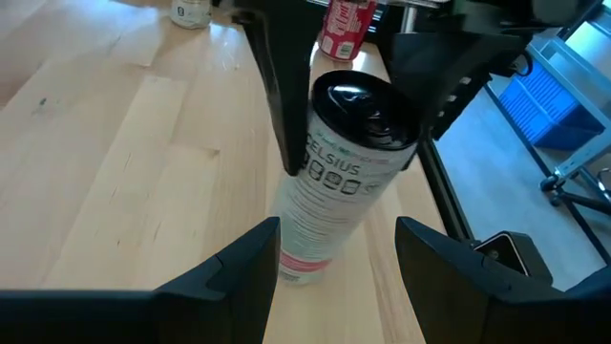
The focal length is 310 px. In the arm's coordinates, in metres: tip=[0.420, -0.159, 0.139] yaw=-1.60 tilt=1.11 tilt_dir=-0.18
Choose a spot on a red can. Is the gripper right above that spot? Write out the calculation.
Red can: pixel (348, 17)
Where the gripper would land: (265, 338)
Error right in the image ≈ 0.062 m
Error up in the image ≈ 0.377 m
Image right, in the arm's axes = (cos(yaw), sin(yaw)) = (cos(-1.60), sin(-1.60)) = (-0.029, -1.000)
Image up, in the arm's axes = (-sin(yaw), cos(yaw)) = (1.000, -0.029)
Move = error right × image right + error up × image up = 0.062 × (-0.029, -1.000) + 0.377 × (1.000, -0.029) = (0.375, -0.073) m
Goal = tip + move = (0.420, -0.159) + (0.375, -0.073) = (0.795, -0.232) m
Length of the move = √(0.375² + (-0.073)²) = 0.382 m
Lined up (within 0.02 m)? 0.382 ≥ 0.02, so no
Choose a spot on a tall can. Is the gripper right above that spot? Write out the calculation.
Tall can: pixel (364, 125)
Where the gripper would land: (265, 338)
Error right in the image ≈ 0.010 m
Error up in the image ≈ 0.044 m
Image right, in the arm's axes = (cos(yaw), sin(yaw)) = (cos(-1.60), sin(-1.60)) = (-0.029, -1.000)
Image up, in the arm's axes = (-sin(yaw), cos(yaw)) = (1.000, -0.029)
Move = error right × image right + error up × image up = 0.010 × (-0.029, -1.000) + 0.044 × (1.000, -0.029) = (0.044, -0.011) m
Goal = tip + move = (0.420, -0.159) + (0.044, -0.011) = (0.464, -0.170) m
Length of the move = √(0.044² + (-0.011)²) = 0.045 m
Lined up (within 0.02 m)? 0.045 ≥ 0.02, so no
